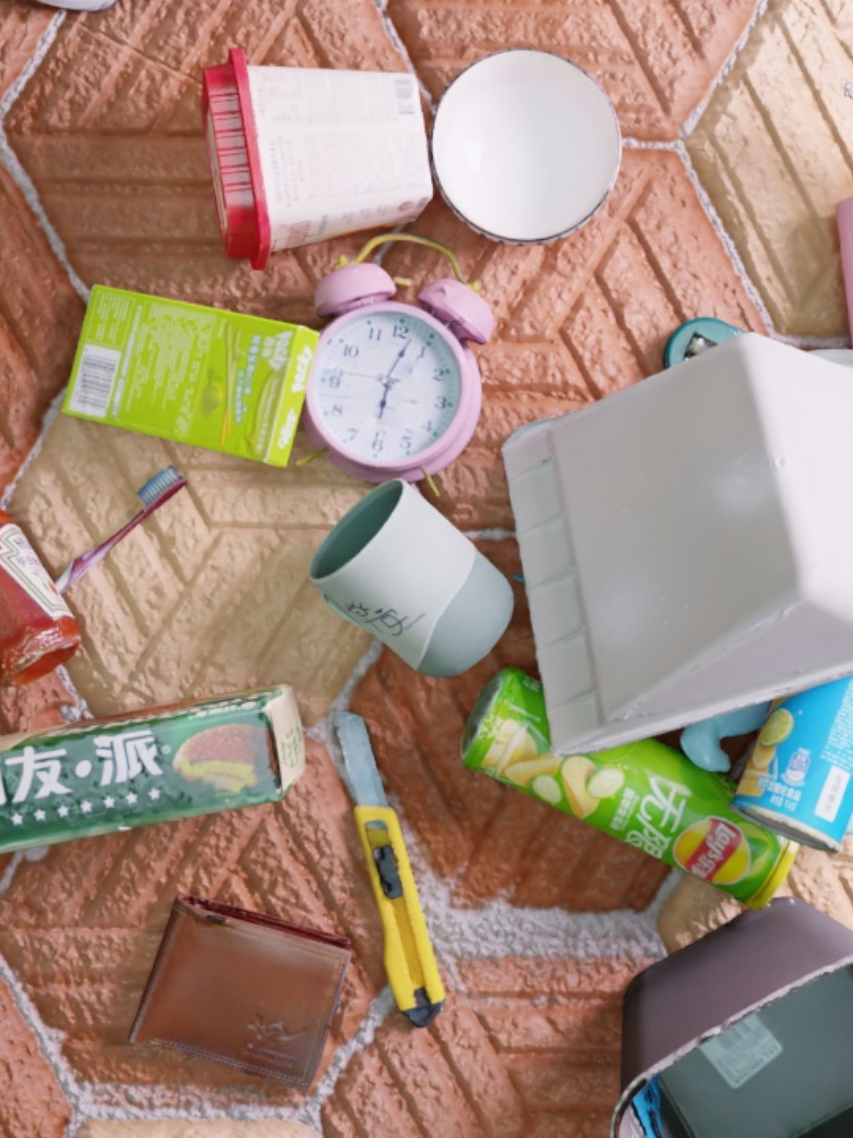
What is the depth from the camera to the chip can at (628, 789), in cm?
91.8
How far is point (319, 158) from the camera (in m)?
0.82
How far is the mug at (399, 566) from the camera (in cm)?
90.0
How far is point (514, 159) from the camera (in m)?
0.87
